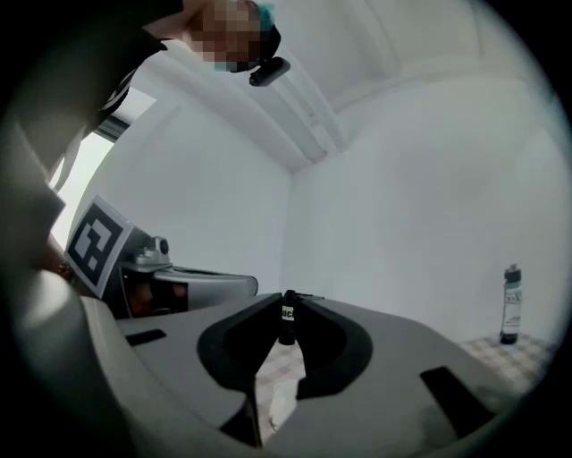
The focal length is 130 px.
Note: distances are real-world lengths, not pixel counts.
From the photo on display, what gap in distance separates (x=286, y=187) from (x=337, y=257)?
0.693m

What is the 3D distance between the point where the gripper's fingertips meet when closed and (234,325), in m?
0.056

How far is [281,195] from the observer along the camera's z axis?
1022 mm

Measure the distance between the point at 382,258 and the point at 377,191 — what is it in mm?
348

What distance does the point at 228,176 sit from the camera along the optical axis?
0.711 m

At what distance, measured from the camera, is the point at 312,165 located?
1.029 m

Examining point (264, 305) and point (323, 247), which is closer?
point (264, 305)

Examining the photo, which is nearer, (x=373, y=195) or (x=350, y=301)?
(x=350, y=301)

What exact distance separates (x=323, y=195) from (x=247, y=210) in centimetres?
49.4

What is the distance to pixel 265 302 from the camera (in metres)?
0.086

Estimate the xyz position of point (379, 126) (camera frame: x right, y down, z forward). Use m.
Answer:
(0.662, -0.717, 0.716)

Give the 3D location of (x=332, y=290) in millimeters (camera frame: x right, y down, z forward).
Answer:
(227, 315, 609)

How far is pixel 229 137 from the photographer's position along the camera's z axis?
2.446ft

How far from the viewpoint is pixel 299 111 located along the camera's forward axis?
92.3 centimetres

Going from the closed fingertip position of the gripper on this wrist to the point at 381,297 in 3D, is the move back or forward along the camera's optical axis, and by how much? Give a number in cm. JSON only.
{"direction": "forward", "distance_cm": 35.1}

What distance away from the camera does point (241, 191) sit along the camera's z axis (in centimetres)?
76.4

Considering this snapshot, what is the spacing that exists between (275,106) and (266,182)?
1.661 feet

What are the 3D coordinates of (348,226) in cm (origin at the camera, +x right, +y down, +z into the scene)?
(32.3, 0.1, 67.4)

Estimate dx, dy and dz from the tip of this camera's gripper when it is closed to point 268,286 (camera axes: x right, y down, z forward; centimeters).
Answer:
(-10.5, 31.5, 67.0)

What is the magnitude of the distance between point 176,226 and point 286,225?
68.9cm

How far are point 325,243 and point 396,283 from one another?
39.7cm

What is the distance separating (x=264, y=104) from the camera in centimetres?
63.6

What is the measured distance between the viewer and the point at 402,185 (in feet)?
1.756

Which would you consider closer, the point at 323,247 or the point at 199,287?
the point at 199,287

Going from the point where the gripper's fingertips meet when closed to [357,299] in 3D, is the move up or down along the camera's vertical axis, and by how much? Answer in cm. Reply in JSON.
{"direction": "down", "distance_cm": 27.3}

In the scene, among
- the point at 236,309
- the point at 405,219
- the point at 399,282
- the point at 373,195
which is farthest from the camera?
the point at 373,195

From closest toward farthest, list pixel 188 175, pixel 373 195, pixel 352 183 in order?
1. pixel 188 175
2. pixel 373 195
3. pixel 352 183
